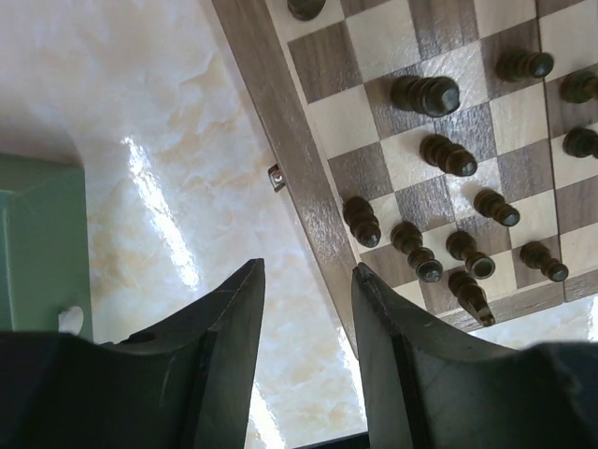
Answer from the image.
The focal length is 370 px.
- Which way, left or right, would I slide the gripper in a photo edit to move it away from the dark pawn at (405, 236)?
(A) right (B) left
- (B) left
- Sweeping sideways from the photo's centre, which direction gets you to the dark pawn before you hit the edge, right or left?
(A) left (B) right
- (B) right
